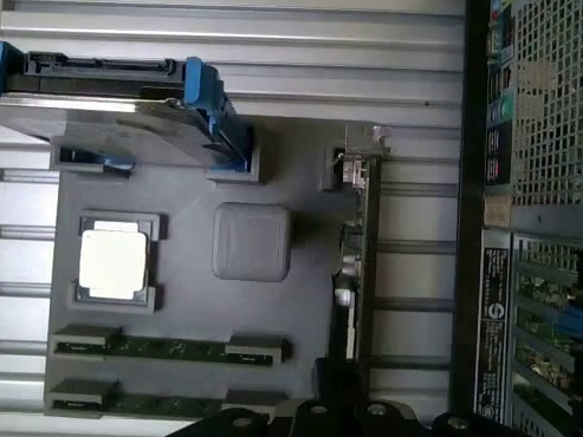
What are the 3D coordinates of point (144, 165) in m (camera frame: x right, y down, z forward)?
(-0.100, -0.036, 0.319)

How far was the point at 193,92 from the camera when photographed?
0.155 metres

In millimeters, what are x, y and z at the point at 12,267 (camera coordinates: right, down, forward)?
(-195, 34, 329)

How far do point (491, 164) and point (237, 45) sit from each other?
0.190 m

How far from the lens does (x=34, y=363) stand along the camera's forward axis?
0.329 m

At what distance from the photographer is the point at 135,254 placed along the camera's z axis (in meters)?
0.304

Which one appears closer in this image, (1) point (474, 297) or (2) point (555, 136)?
(2) point (555, 136)

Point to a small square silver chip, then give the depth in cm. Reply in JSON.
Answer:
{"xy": [114, 261], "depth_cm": 30.4}

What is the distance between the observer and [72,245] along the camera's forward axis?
0.319 meters

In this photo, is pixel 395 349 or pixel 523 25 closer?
pixel 523 25

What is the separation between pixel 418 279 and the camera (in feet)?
1.052

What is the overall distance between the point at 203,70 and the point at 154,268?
0.192 meters

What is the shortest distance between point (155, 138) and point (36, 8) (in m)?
0.196

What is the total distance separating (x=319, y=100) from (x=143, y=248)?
15.5cm

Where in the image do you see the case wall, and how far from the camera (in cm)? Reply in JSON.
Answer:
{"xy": [565, 145], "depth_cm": 20.8}

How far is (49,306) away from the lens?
32.7cm

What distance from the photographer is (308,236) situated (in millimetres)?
316

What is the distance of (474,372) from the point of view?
0.302m

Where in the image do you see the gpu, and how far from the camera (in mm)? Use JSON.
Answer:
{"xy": [352, 252], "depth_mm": 245}

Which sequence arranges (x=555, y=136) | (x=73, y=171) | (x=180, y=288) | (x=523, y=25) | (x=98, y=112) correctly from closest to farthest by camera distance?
(x=98, y=112) < (x=555, y=136) < (x=523, y=25) < (x=73, y=171) < (x=180, y=288)
